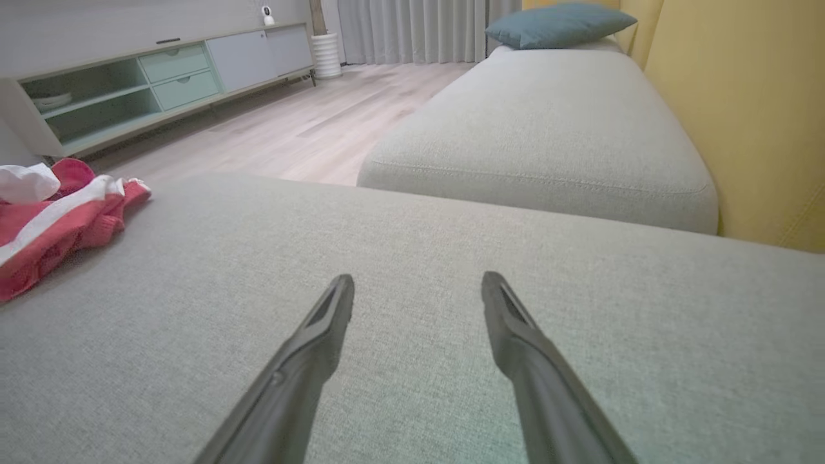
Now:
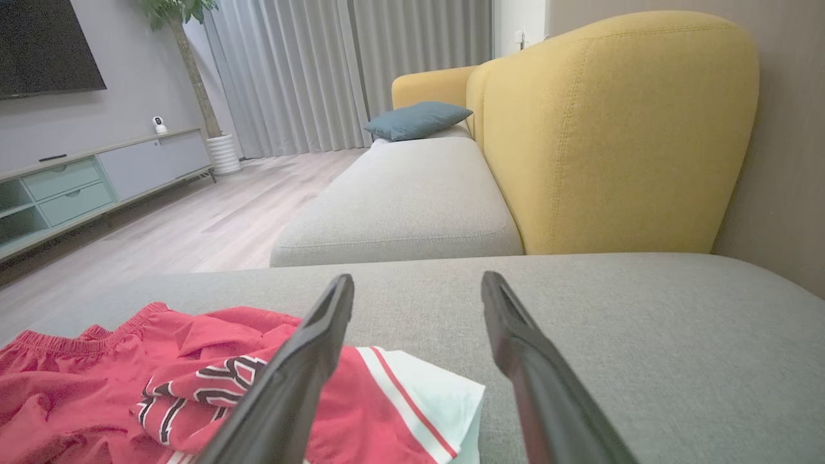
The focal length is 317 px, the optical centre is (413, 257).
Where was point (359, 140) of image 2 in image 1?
[470, 53]
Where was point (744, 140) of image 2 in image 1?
out of view
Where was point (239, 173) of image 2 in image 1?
[339, 78]
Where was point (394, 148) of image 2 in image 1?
[523, 57]
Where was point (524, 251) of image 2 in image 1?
[721, 230]
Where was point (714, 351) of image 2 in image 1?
out of view
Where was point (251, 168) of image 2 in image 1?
[350, 74]
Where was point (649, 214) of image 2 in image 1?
out of view
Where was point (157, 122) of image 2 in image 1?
[266, 13]
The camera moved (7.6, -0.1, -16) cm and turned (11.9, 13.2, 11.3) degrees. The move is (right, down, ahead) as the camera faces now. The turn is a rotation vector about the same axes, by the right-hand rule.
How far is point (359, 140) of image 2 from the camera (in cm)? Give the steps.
In image 1: (470, 53)
Lens distortion: small
Without the rotation = (470, 53) rotated by (-11.9, -13.2, -11.3) degrees = (364, 137)
Shift in x = 364 − 359 = 5 px, too small to triangulate
Estimated depth ≈ 376.5 cm
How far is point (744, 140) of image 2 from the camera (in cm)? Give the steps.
In image 1: out of view, so can't triangulate
Estimated depth ≈ 45.1 cm
